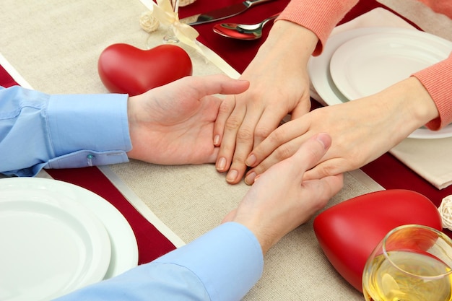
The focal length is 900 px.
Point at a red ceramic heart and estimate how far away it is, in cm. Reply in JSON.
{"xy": [369, 226], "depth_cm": 72.6}
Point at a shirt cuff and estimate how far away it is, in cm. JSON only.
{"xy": [88, 130], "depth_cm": 81.8}
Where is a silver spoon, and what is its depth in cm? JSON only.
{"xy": [242, 29], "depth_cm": 96.6}
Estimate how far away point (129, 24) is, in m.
0.989
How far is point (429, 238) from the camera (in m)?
0.625
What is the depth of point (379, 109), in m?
0.837
